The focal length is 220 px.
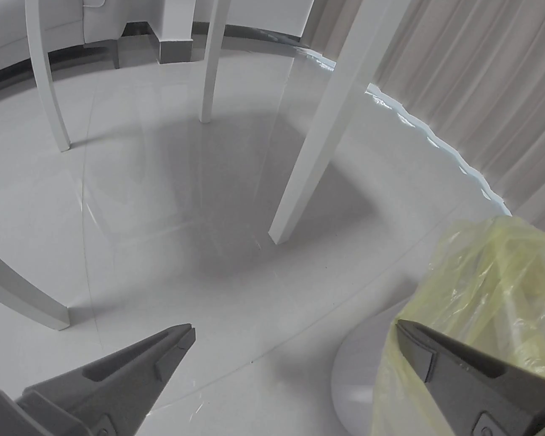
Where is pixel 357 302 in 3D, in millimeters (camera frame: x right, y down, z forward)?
(131, 133, 313)

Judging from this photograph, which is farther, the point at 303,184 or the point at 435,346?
the point at 303,184

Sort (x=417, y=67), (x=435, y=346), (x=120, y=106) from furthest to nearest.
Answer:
1. (x=417, y=67)
2. (x=120, y=106)
3. (x=435, y=346)

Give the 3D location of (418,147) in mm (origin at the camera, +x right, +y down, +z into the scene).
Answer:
(656, -323, 837)

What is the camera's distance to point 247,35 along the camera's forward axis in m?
1.385

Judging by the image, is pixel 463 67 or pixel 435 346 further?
pixel 463 67

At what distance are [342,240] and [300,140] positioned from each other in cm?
31.3

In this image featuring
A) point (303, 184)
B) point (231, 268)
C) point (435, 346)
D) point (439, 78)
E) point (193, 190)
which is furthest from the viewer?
point (439, 78)

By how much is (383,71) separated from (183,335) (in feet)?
5.416

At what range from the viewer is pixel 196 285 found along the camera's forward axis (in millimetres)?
276

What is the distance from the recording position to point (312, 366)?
24.2cm

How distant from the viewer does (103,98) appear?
498 mm

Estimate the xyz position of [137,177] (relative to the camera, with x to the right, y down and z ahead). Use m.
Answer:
(-0.245, -0.073, 0.361)

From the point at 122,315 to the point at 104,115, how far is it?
0.504 m

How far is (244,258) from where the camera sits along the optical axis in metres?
0.317

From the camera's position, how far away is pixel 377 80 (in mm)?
1210

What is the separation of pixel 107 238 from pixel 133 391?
12.02 inches

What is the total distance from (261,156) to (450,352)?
47.3cm

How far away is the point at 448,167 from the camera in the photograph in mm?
820

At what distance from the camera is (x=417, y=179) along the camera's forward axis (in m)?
0.629

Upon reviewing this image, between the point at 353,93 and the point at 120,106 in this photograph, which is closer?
the point at 353,93

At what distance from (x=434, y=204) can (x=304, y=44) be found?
5.874 ft

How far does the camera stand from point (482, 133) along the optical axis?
0.781 meters
